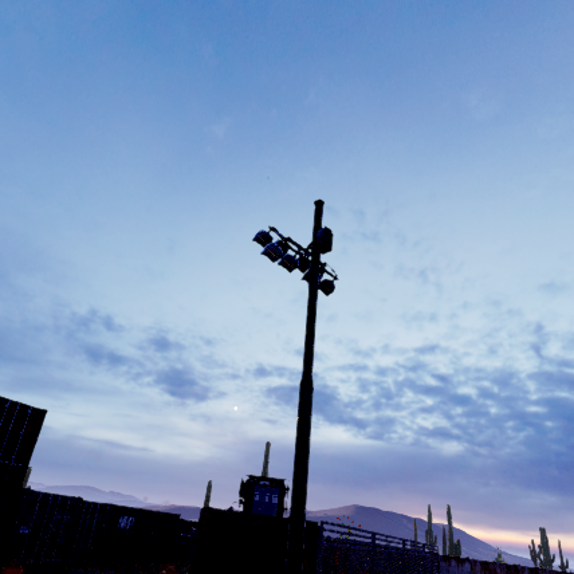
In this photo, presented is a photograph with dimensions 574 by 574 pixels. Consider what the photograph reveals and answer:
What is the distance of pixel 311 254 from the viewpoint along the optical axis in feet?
40.7

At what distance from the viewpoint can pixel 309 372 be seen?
34.6ft

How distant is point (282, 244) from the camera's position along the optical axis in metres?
12.8

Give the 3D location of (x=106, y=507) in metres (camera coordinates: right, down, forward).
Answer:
(-8.38, 10.17, 18.32)

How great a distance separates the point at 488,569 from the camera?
2075cm

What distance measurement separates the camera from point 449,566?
21352mm

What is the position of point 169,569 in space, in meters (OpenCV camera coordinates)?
(-5.50, 13.06, 18.42)

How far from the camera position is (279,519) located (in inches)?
485

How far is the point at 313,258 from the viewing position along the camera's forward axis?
1228 cm

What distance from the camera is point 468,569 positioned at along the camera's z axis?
69.0ft

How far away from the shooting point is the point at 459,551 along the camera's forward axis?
43804 millimetres
